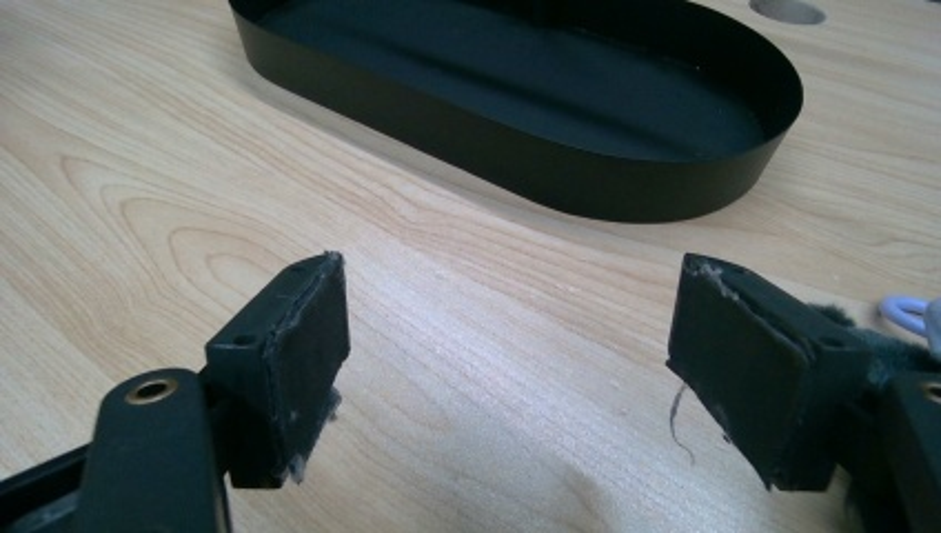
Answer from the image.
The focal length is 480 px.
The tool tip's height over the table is 3.9 cm.
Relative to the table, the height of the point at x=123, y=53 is 0.0 cm.
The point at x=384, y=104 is 1.6 cm above the table.
